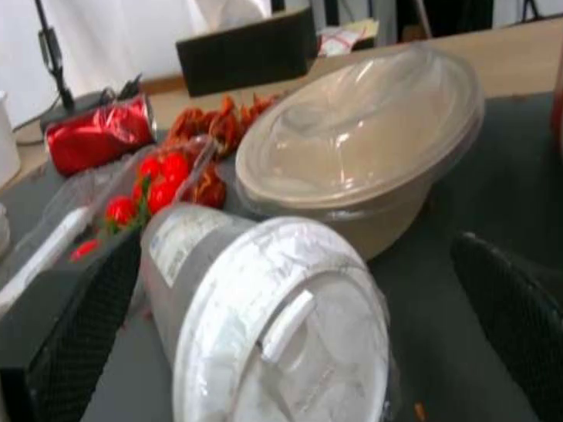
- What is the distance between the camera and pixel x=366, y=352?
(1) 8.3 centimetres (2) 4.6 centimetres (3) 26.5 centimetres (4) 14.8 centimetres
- (4) 14.8 centimetres
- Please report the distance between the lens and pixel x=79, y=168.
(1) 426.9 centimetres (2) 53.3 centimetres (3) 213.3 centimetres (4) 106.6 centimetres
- (2) 53.3 centimetres
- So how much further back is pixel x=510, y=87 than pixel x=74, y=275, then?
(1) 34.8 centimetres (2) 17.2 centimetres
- (1) 34.8 centimetres
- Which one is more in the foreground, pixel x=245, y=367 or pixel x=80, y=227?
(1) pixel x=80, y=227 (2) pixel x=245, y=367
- (2) pixel x=245, y=367
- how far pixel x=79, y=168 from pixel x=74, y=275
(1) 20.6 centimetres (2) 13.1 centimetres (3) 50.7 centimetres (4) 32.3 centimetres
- (3) 50.7 centimetres
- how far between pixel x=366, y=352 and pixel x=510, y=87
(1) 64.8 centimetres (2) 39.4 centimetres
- (2) 39.4 centimetres
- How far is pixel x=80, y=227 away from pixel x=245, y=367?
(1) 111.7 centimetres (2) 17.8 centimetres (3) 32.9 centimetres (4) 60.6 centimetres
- (3) 32.9 centimetres
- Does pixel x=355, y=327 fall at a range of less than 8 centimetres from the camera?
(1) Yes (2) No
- (2) No
